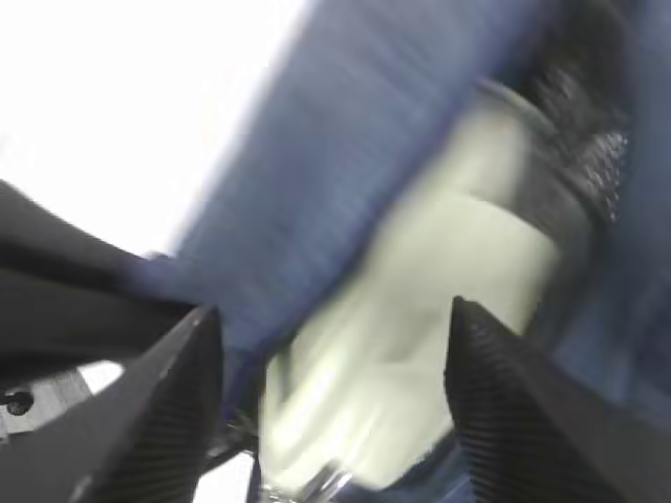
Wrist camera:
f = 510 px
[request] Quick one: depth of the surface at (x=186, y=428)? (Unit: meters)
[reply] 0.095 m.
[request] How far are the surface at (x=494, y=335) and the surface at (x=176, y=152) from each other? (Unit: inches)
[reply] 15.7 in.
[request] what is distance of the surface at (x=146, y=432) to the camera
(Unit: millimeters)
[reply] 75 mm.
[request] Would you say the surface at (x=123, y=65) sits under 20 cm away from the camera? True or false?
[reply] False.
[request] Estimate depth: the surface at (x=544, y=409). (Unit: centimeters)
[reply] 7.7 cm.
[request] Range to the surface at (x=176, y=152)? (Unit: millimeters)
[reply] 450 mm.
